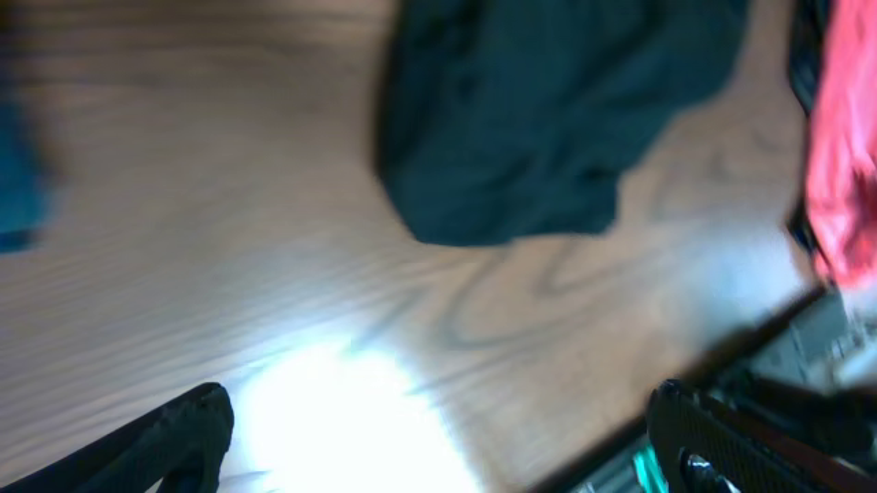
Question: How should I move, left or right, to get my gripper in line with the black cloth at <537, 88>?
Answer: Right.

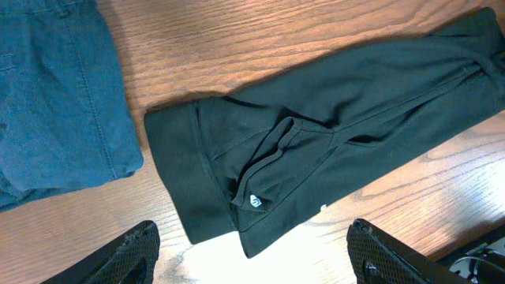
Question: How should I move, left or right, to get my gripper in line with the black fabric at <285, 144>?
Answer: Right.

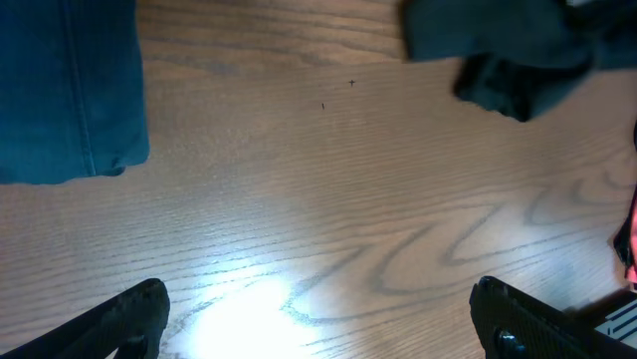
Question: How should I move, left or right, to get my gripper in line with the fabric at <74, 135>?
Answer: Left.

